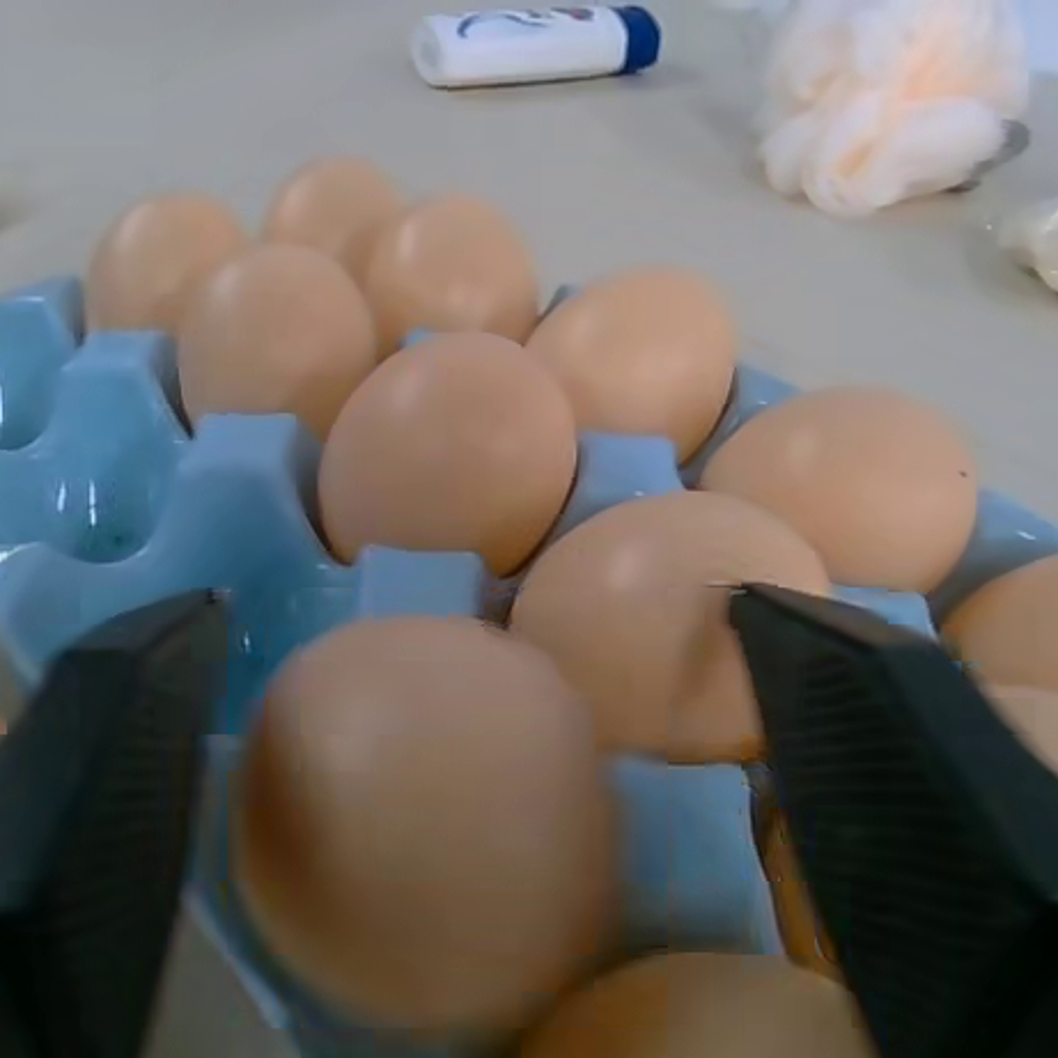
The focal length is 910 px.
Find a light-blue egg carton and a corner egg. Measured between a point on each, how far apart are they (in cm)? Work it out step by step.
Light-blue egg carton: at (63, 483), depth ≈ 17.9 cm
Corner egg: at (276, 338), depth ≈ 17.9 cm
Difference in the image plane ≈ 5.1 cm
Depth difference = 17.9 - 17.9 = 0.0 cm
Total distance = sqrt(difference in the image plane^2 + depth difference^2) = sqrt(5.1^2 + 0.0^2) = 5.1 cm
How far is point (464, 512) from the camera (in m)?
0.145
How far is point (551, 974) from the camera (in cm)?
8.6
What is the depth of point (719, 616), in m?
0.113
